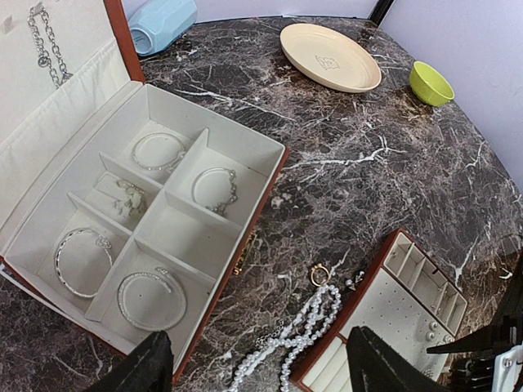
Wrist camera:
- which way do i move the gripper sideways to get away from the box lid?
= right
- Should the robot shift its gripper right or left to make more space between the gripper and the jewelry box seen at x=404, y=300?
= left
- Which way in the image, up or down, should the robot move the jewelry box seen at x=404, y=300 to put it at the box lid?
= up
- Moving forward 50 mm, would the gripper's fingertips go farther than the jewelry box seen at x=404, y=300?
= no
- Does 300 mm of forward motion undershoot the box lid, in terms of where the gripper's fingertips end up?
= no
